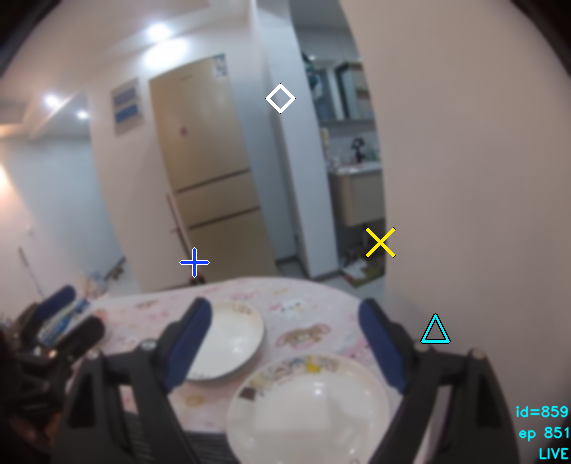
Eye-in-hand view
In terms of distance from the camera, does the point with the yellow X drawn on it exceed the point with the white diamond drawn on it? yes
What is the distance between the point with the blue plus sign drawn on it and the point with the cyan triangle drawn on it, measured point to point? 1.73 m
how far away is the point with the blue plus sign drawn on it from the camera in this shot 1.71 m
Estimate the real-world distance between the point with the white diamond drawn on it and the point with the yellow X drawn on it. 1.64 m
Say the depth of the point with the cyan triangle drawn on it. 0.36 m
